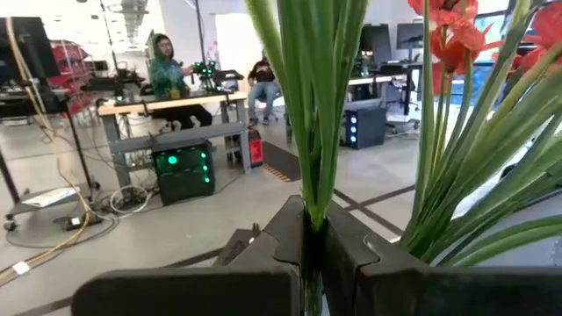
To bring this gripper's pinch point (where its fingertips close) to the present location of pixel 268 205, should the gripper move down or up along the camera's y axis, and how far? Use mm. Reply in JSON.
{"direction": "down", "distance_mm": 364}

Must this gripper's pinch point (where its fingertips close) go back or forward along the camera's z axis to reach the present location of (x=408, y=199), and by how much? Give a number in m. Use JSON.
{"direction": "forward", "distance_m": 2.219}

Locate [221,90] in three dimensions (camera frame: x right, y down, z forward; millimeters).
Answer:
(-626, -705, 2865)

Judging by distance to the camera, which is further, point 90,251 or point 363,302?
point 90,251

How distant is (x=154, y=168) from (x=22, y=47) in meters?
1.24

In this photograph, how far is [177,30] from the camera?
3685mm

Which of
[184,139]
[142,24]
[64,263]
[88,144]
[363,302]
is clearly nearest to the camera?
[363,302]

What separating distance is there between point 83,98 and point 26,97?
1.430 ft

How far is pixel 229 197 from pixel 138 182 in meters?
0.96

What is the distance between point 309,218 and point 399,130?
4345 mm

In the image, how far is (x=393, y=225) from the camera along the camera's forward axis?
2004 mm

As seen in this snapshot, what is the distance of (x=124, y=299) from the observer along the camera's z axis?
36mm

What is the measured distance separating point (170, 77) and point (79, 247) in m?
1.60

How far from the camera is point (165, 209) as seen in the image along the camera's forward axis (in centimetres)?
249.2

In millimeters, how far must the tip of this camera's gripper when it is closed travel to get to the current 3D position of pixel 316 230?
21

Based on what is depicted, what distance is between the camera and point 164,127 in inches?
111.13

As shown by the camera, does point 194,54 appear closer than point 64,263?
No

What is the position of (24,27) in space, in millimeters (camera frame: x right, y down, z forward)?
(-1862, -955, 2023)

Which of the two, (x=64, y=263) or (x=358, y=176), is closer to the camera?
(x=64, y=263)

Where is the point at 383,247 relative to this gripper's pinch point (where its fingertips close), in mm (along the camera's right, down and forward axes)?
(13, 1, -43)

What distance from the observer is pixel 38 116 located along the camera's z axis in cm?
219.1

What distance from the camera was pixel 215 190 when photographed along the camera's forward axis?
2783 mm

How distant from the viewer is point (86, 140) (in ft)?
9.98

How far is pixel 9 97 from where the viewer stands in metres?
2.20

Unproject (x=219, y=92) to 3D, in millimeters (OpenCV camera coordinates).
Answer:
(-630, -663, 2763)

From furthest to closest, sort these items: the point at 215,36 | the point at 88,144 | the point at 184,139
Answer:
the point at 215,36 > the point at 88,144 > the point at 184,139

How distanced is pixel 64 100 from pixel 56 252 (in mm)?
1162
